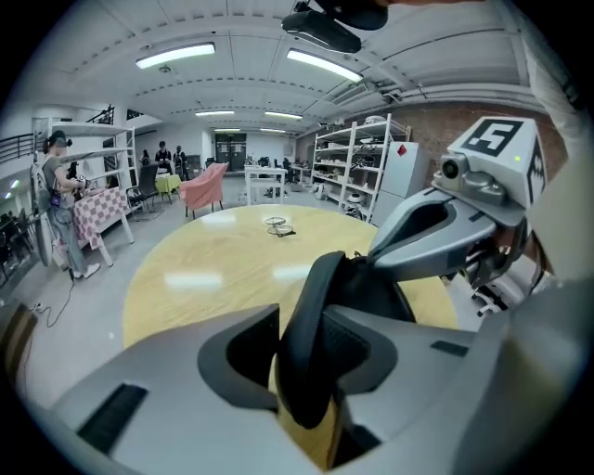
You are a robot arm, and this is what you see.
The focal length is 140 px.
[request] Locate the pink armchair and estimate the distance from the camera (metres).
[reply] (204, 190), 1.71 meters
